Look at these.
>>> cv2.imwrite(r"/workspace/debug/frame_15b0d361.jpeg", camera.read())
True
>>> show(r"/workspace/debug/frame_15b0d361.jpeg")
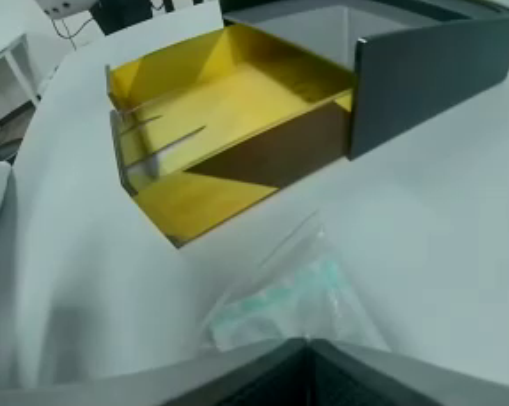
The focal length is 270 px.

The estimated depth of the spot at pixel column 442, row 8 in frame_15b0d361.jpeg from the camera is 16.5cm.
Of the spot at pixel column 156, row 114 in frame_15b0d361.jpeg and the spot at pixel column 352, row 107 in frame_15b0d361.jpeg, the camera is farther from the spot at pixel column 156, row 114 in frame_15b0d361.jpeg.
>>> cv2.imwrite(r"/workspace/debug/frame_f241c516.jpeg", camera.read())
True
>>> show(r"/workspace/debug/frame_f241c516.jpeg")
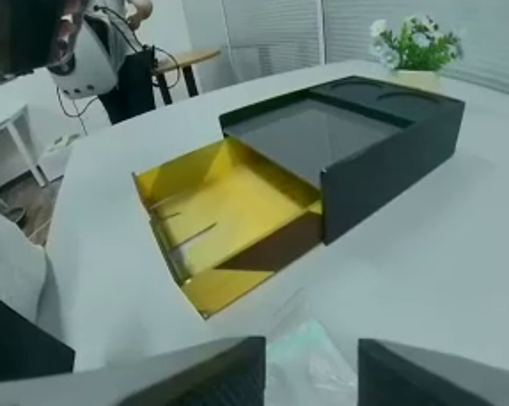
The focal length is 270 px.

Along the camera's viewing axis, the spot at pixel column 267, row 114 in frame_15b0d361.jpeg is 21.3cm out.
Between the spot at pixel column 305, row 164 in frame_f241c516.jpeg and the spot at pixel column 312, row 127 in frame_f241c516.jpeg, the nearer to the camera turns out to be the spot at pixel column 305, row 164 in frame_f241c516.jpeg.
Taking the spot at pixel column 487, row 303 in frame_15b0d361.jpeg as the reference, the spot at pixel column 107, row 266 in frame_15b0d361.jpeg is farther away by 6.2cm.
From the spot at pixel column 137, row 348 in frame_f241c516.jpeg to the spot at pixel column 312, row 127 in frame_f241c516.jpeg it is 28.4cm.
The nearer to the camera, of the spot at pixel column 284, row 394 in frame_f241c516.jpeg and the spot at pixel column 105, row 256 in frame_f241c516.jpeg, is the spot at pixel column 284, row 394 in frame_f241c516.jpeg.
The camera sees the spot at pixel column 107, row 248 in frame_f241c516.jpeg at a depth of 30.6cm.
